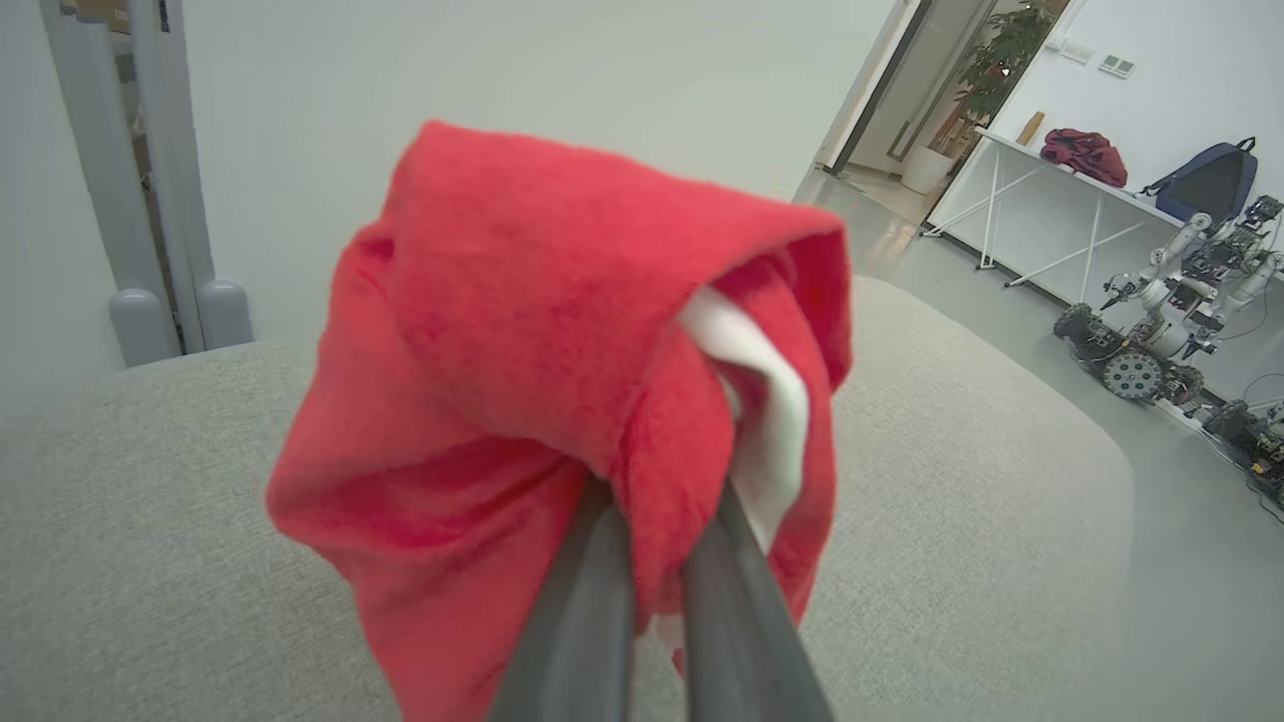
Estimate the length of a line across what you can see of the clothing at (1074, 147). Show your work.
Physical span ≈ 55.2 cm
Opposite edges: (1046, 136), (1123, 167)
Span in the image = √((1123 - 1046)² + (167 - 136)²) = 83 px
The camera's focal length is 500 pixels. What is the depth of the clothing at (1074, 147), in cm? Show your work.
Distance = focal length · physical span / span in the image = 500 · 55.2 / 83 = 332.5 cm
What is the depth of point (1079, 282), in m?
3.327
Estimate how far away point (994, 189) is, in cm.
372.4
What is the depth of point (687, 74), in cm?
70.3
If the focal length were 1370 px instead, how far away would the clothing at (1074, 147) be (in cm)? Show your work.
Distance = focal length · physical span / span in the image = 1370 · 55.2 / 83 = 911.1 cm
